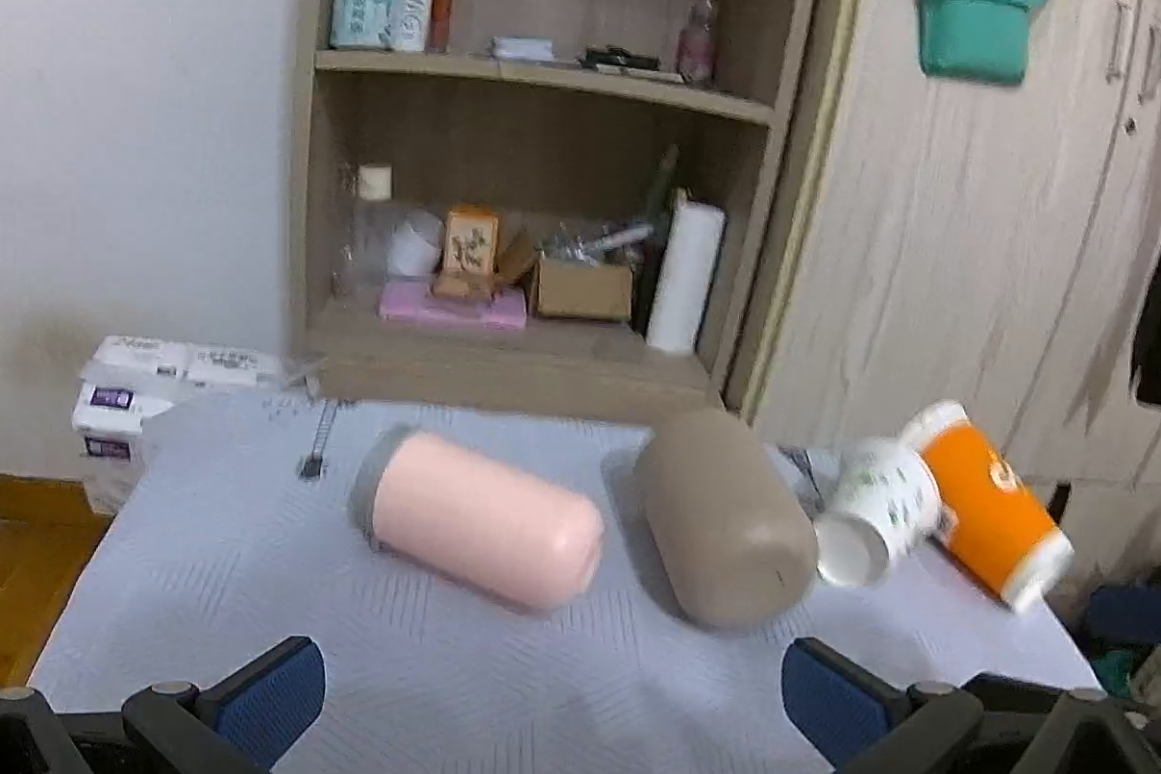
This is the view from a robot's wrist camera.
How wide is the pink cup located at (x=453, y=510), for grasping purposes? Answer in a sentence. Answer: The width across the pink cup located at (x=453, y=510) works out to 5.8 cm.
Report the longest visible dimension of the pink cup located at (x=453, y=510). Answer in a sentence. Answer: The real-world length of the pink cup located at (x=453, y=510) comes to approximately 11.9 cm.
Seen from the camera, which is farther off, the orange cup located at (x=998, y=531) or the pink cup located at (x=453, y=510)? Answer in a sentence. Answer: Of the two, the orange cup located at (x=998, y=531) and the pink cup located at (x=453, y=510), the farther is the orange cup.
